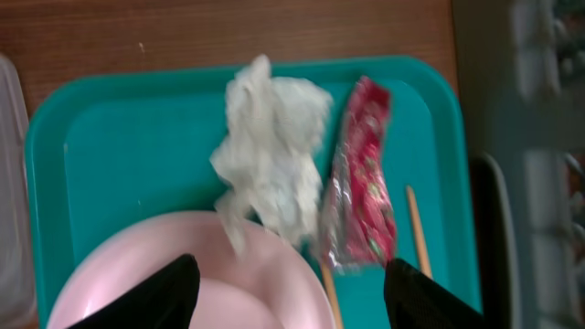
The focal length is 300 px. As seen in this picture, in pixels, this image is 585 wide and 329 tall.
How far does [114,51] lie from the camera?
21.6 centimetres

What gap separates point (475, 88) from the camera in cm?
22.7

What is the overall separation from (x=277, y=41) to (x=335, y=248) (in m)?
0.161

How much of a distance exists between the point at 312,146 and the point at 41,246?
0.189 metres

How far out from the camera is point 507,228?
0.684ft

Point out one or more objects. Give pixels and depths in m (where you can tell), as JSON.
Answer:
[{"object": "crumpled white tissue", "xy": [274, 146], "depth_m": 0.192}, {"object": "red-and-silver wrapper", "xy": [361, 183], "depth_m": 0.208}, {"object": "pink plate", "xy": [205, 288]}]

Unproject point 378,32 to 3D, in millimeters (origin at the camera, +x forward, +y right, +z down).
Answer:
(239, 69, -108)

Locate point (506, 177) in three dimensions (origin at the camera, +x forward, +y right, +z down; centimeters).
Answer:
(20.7, 15.0, 0.9)

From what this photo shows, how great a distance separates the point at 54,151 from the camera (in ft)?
0.660

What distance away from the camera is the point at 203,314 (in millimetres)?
205

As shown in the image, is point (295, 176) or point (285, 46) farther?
point (285, 46)

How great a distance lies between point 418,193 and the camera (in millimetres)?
234

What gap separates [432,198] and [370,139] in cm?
8.0

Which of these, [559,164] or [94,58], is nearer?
[559,164]

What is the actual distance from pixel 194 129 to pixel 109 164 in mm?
65

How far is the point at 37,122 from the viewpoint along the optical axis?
0.635 ft

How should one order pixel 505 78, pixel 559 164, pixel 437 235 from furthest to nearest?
pixel 437 235 > pixel 505 78 > pixel 559 164

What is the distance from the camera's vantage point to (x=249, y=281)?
20.7 centimetres
